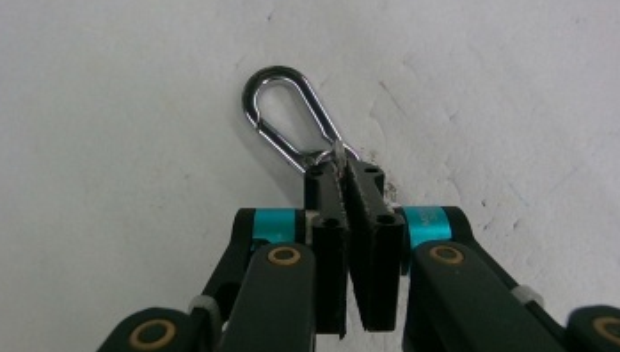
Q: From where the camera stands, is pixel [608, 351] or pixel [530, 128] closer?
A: pixel [608, 351]
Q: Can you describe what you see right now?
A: My black gripper with teal bands is closed at the end of a silver carabiner clip, over a plain whitish-grey surface with some small marks.
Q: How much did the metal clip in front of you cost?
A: I can't tell what it cost from the photo.
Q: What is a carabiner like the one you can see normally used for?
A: It is normally used to quickly connect or hang things such as keys, ropes or straps.
